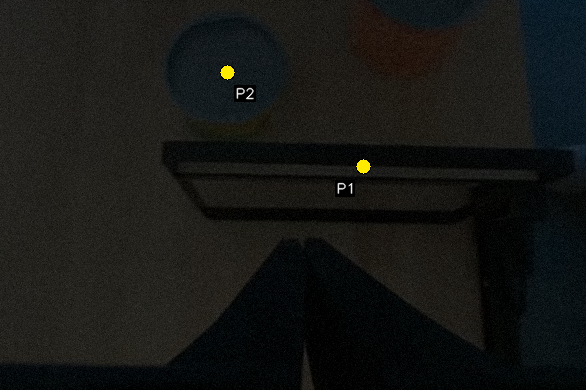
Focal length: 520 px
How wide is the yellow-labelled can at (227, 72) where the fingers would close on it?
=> Around 6.4 cm
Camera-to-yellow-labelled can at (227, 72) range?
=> Around 27.6 cm
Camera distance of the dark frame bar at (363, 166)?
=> Around 25.8 cm
